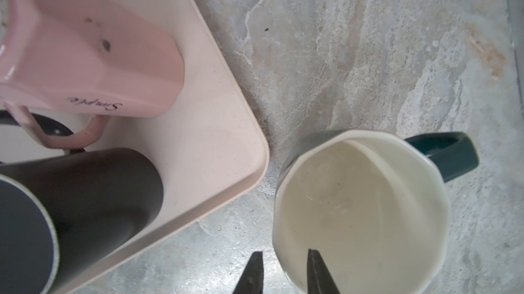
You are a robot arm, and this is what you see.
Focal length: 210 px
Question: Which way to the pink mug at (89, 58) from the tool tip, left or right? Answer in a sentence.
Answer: Horizontally, the pink mug at (89, 58) is offset from the gripper to the left.

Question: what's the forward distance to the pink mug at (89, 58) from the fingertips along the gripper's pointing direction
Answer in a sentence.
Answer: The along-axis distance from the fingertips to the pink mug at (89, 58) works out to 5.8 centimeters.

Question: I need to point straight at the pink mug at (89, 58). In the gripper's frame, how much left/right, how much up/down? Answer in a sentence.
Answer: To line the gripper up with the pink mug at (89, 58) in its own frame, it should move 10.9 centimeters left and 7.6 centimeters up.

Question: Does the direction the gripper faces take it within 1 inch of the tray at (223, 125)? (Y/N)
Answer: N

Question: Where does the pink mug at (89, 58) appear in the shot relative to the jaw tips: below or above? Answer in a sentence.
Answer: The pink mug at (89, 58) appears above the jaw tips in the shot.

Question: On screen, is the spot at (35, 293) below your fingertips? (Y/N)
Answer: Y.

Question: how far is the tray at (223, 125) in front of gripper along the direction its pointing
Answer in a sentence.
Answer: The tray at (223, 125) lies ahead of the gripper tips, along the gripper axis, by 13.1 centimeters.

